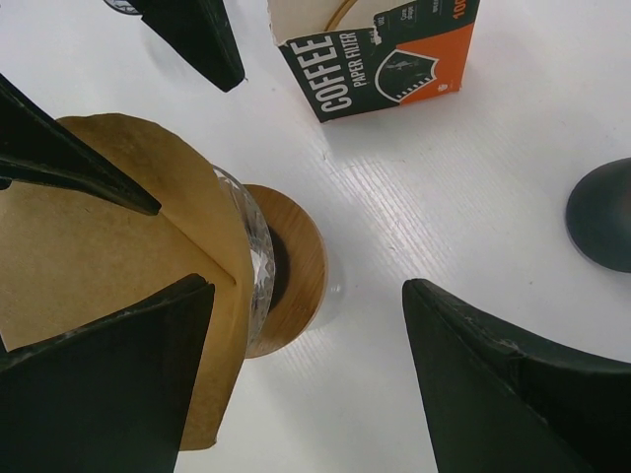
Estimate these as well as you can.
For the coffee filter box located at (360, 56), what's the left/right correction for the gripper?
right by 4 cm
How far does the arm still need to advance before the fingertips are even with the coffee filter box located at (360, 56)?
20 cm
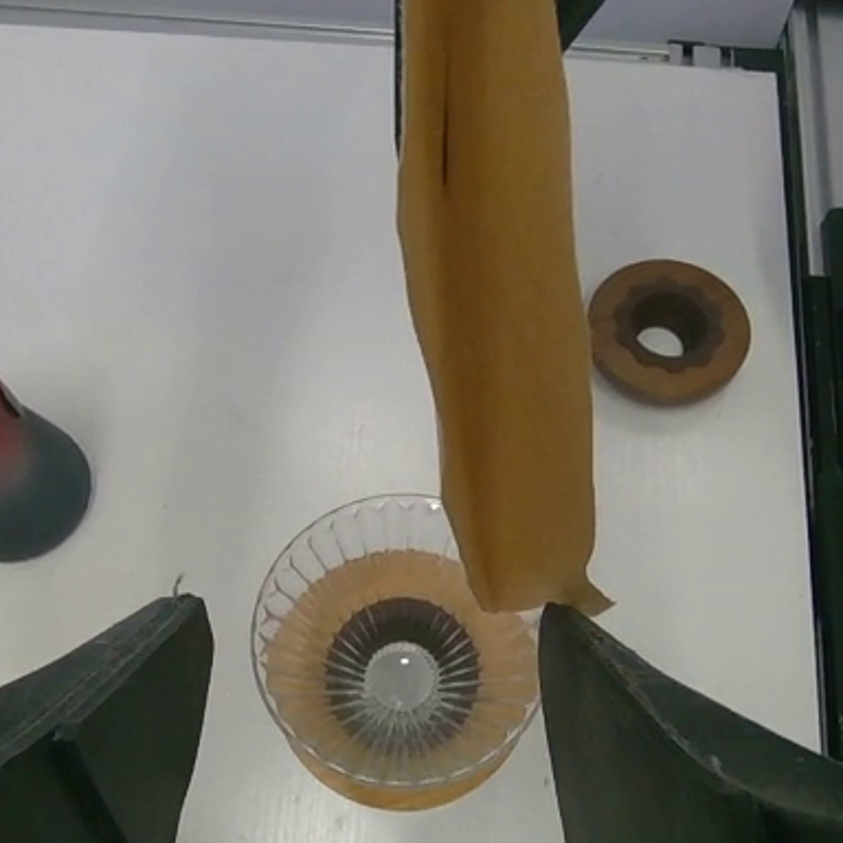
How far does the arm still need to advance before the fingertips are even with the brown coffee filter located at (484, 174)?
3 cm
